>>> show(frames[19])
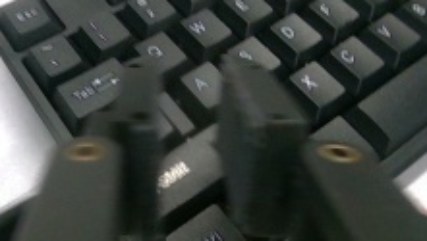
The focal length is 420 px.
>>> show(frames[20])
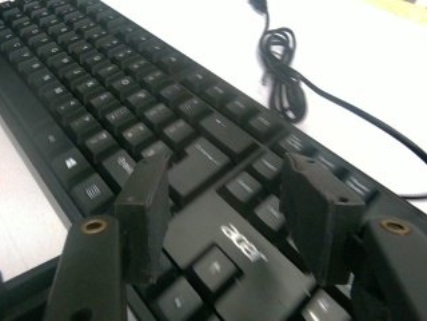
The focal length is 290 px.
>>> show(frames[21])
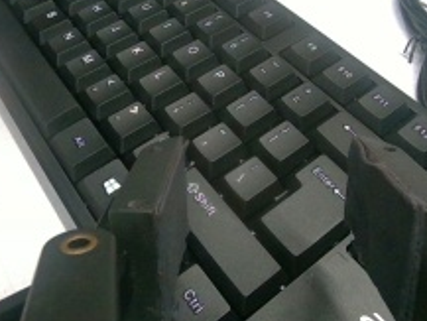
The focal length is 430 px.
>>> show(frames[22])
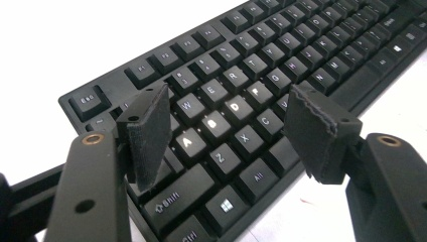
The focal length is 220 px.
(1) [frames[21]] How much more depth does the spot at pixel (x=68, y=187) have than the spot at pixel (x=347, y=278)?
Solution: The distance from the camera to the spot at pixel (x=68, y=187) exceeds that to the spot at pixel (x=347, y=278) by 1.0 inches.
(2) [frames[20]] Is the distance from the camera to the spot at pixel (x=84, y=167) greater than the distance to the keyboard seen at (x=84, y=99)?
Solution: No
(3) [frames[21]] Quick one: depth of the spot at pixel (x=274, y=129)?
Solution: Relative to the camera, the spot at pixel (x=274, y=129) sits at a depth of 6.0 inches.
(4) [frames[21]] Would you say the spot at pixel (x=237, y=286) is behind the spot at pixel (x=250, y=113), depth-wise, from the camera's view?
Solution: No
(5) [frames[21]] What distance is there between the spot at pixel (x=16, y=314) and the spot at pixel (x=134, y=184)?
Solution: A string stretched from the spot at pixel (x=16, y=314) to the spot at pixel (x=134, y=184) would measure 1.1 inches.
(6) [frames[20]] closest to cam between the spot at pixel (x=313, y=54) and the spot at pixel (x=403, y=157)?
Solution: From the camera's viewpoint, the closer of the spot at pixel (x=313, y=54) and the spot at pixel (x=403, y=157) is the spot at pixel (x=403, y=157).
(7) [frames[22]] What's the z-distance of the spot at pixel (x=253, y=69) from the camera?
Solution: The photo places the spot at pixel (x=253, y=69) at a depth of 5.9 inches.
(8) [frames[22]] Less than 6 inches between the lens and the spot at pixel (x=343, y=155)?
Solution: Yes
